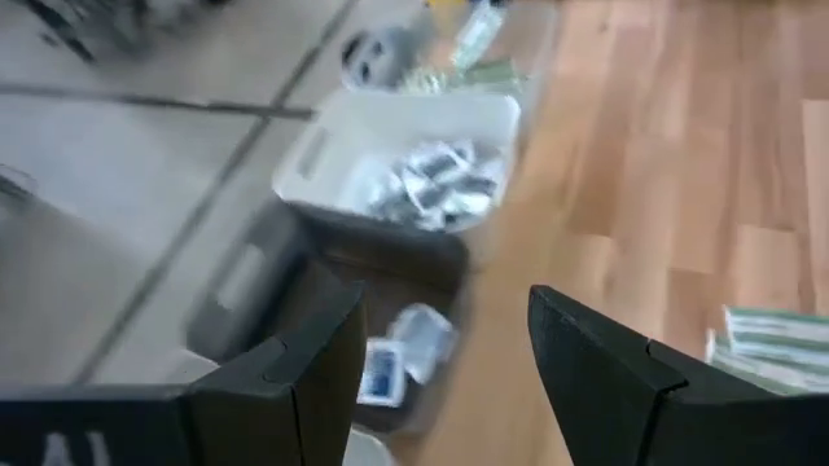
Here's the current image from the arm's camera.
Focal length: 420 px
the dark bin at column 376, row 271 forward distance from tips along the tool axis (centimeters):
26.0
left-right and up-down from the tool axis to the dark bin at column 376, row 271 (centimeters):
4.9 left, 10.8 down
